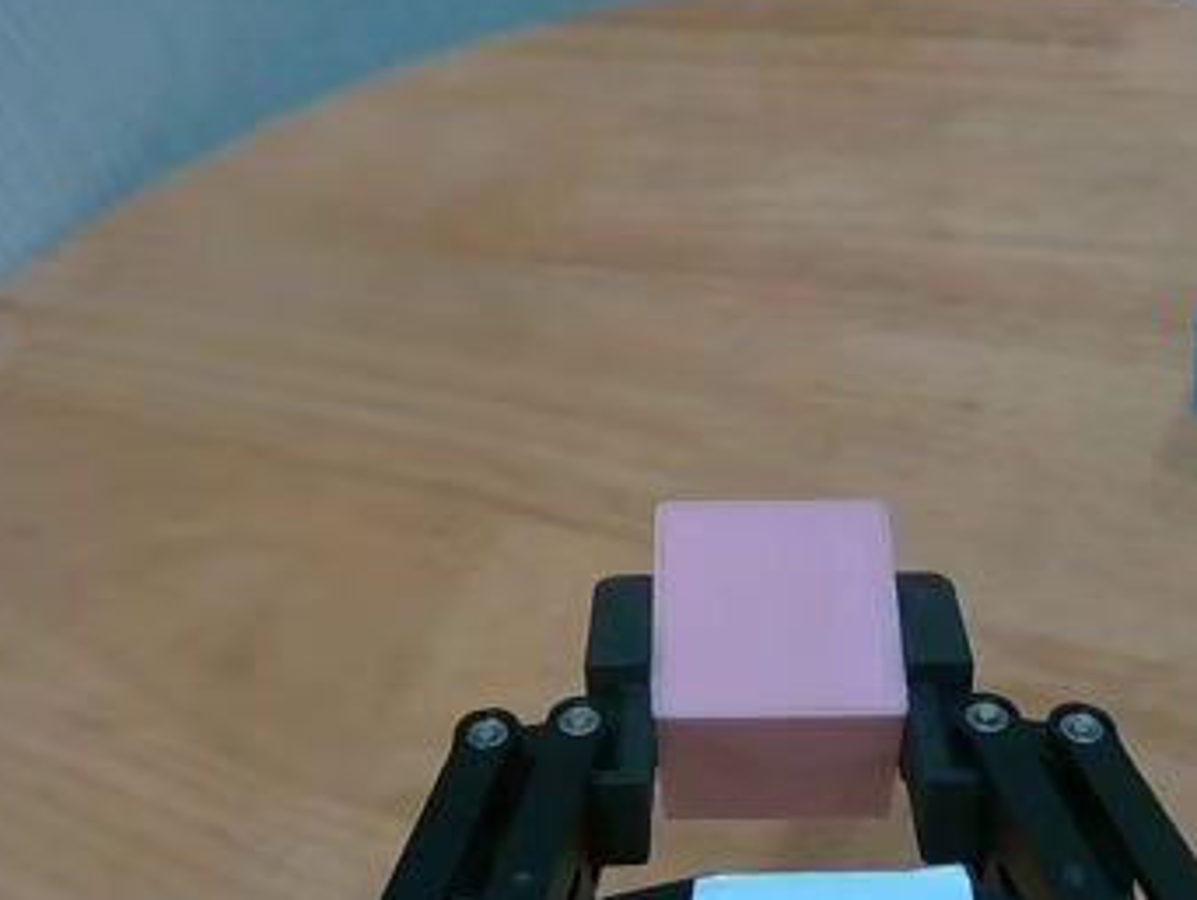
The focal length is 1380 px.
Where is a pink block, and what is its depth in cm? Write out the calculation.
Pixel: (778, 663)
Endpoints: (778, 502), (778, 814)
Apparent size = 814 - 502 = 312 px
Real size ≈ 3.8 cm
Depth = focal length * real size / apparent size = 1380 * 3.8 / 312 = 16.8 cm
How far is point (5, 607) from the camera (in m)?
0.35
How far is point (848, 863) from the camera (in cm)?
25.6
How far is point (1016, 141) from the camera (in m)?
0.39
